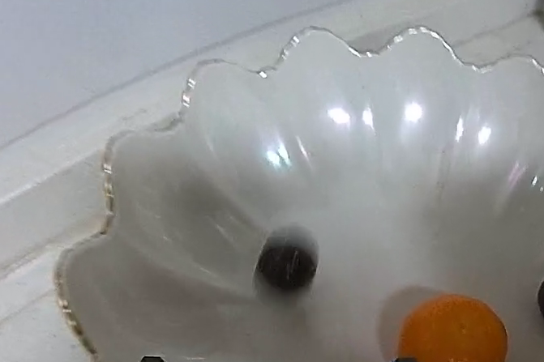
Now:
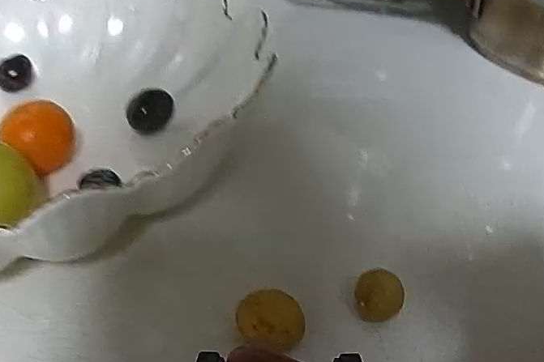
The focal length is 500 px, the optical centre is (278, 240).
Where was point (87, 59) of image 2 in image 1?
[440, 161]
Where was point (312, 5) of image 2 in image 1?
out of view
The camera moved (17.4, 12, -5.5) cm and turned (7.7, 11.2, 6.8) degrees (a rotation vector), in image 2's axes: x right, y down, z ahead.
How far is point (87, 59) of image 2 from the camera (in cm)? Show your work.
Same point in image 1: (440, 161)
Lens distortion: too large to triangulate
Estimated depth ~ 33.3 cm
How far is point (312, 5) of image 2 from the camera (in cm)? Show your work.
Same point in image 1: out of view, so can't triangulate
Estimated depth ~ 48.5 cm
